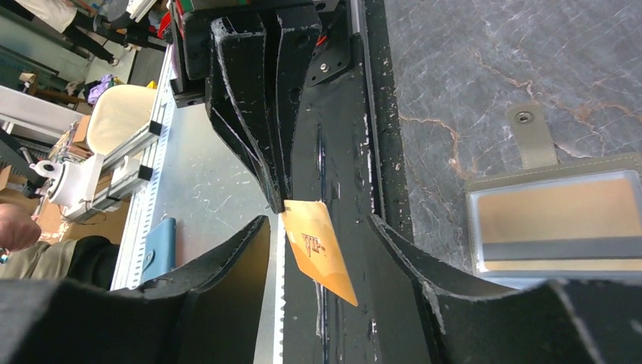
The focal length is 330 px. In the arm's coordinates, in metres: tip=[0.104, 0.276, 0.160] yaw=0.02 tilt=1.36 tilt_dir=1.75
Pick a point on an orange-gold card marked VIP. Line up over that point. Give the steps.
Orange-gold card marked VIP: at (306, 216)
Going straight down, the gripper lands at: (434, 267)
Error right in the picture ≈ -0.027 m
Error up in the picture ≈ 0.014 m
Picture right, in the arm's axes = (cos(yaw), sin(yaw)) = (cos(0.02), sin(0.02)) = (1.000, 0.020)
Picture up, in the arm's axes = (-sin(yaw), cos(yaw)) = (-0.020, 1.000)
Move = error right × picture right + error up × picture up = -0.027 × (1.000, 0.020) + 0.014 × (-0.020, 1.000) = (-0.027, 0.013) m
Goal = tip + move = (0.104, 0.276) + (-0.027, 0.013) = (0.077, 0.289) m
Distance to move = √((-0.027)² + 0.013²) = 0.030 m
Lined up before moving (within 0.02 m)? 0.030 ≥ 0.02, so no
